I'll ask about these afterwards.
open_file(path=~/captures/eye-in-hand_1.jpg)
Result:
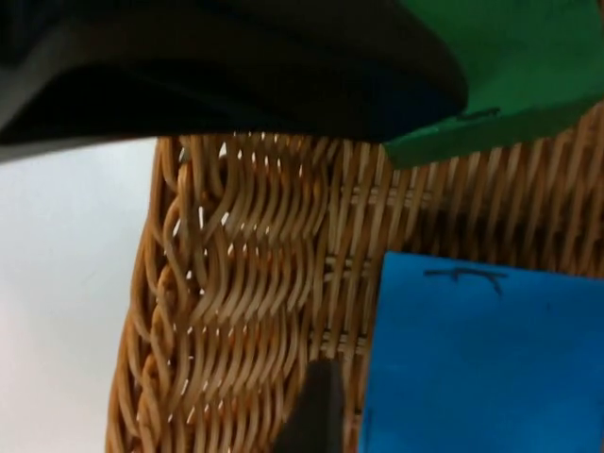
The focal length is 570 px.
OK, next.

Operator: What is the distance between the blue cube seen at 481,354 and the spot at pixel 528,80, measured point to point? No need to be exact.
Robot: 62 mm
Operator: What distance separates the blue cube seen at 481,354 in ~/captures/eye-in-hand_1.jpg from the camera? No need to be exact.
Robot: 129 mm
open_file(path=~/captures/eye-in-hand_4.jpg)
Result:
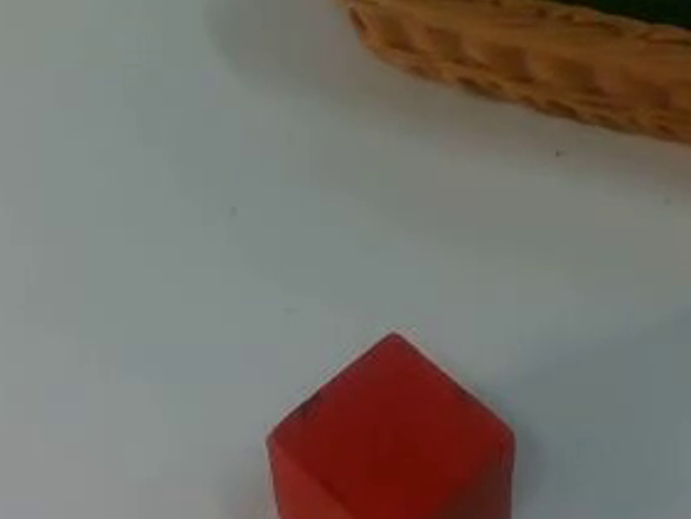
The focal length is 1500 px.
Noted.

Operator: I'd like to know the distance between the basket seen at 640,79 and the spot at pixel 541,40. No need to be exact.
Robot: 39 mm
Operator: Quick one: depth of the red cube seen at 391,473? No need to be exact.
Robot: 399 mm
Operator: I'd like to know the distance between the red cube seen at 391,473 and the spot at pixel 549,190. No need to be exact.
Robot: 160 mm
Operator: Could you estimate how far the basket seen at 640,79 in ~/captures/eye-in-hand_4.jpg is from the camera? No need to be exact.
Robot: 498 mm
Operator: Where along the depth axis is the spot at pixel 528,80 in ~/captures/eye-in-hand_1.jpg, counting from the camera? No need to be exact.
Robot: 129 mm
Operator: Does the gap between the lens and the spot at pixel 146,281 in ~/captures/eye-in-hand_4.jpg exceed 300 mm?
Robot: yes
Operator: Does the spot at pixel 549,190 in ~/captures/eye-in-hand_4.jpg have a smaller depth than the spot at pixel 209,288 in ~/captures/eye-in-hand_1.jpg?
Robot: no
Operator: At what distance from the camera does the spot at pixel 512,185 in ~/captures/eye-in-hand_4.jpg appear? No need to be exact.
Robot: 527 mm
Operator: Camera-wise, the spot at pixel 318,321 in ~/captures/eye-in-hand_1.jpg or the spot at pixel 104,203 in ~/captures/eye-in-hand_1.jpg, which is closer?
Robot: the spot at pixel 318,321 in ~/captures/eye-in-hand_1.jpg
